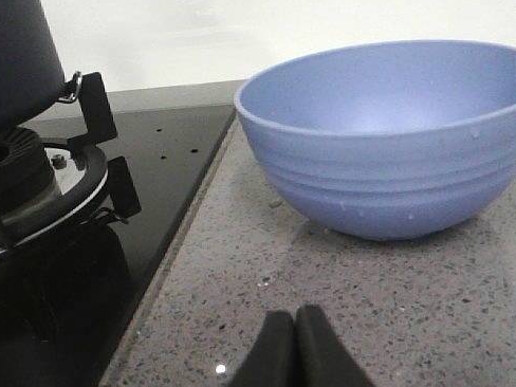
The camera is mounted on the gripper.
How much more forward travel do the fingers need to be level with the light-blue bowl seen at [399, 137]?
0.086m
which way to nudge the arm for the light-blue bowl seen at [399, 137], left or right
right
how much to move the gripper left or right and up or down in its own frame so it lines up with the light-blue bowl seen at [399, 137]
0.037m right; 0.028m up
